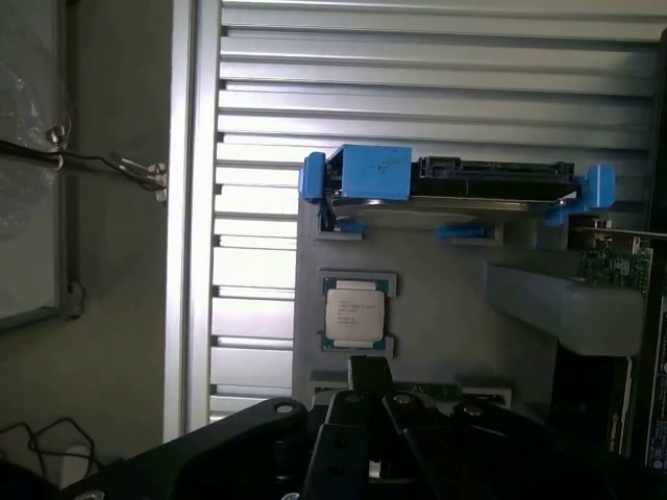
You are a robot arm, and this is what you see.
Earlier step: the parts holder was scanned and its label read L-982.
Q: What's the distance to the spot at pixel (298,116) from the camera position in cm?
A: ~31.3 cm
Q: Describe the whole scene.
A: A grey holder sits on a ridged silver metal surface, with a square processor chip and a drive-like part with bright blue brackets in it. Black gripper parts come in from the bottom, and more dark components with circuit boards are at the right. On the left, beyond the metal edge, are a grey floor and some dark cables.
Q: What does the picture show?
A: A black gripper reaches over a grey holder containing computer parts on a ridged metal surface.
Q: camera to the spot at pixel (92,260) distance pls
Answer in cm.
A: ~114.6 cm
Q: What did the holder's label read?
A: The holder's label read L-982.
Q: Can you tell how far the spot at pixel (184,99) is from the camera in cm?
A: ~31.2 cm
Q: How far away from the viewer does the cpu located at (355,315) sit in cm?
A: ~29.8 cm
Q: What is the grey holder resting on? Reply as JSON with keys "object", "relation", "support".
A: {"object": "grey holder", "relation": "on", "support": "ridged metal surface"}
